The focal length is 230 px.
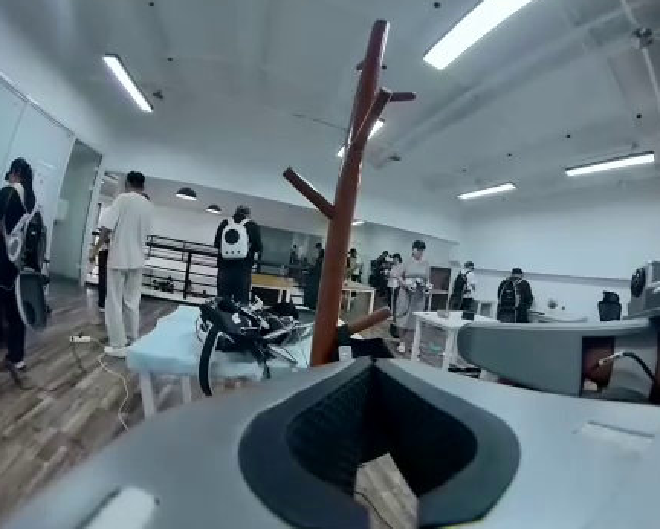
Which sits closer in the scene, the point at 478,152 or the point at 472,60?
the point at 472,60

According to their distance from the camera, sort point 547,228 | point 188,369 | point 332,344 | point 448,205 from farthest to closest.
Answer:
point 448,205
point 547,228
point 188,369
point 332,344

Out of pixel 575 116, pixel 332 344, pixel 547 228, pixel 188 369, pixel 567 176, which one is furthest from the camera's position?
pixel 547 228

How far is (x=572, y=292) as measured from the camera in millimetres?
2741

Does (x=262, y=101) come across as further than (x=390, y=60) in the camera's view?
Yes

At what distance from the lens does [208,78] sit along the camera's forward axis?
286.3 centimetres

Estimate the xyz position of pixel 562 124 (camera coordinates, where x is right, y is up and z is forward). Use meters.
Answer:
(3.061, 1.895, 1.800)

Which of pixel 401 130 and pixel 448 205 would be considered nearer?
pixel 401 130

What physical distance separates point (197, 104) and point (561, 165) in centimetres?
664.9

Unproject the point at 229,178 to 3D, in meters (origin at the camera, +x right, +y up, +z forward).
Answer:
(-1.883, 1.552, 4.044)

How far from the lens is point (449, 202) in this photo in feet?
17.180

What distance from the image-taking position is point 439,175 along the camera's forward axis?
4.419 metres

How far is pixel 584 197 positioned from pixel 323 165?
5210mm

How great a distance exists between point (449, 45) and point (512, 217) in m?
4.351

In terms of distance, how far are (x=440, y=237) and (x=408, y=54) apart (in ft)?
14.127

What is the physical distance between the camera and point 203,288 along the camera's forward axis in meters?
4.229

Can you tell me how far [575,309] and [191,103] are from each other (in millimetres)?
7870

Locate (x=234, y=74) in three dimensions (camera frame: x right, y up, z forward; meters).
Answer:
(-1.528, 2.731, 2.742)

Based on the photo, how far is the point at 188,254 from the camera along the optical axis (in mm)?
4009

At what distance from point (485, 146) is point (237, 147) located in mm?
4504

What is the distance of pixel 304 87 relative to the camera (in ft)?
9.450

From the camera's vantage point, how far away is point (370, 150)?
4217 mm

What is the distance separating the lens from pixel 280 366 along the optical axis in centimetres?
97.0
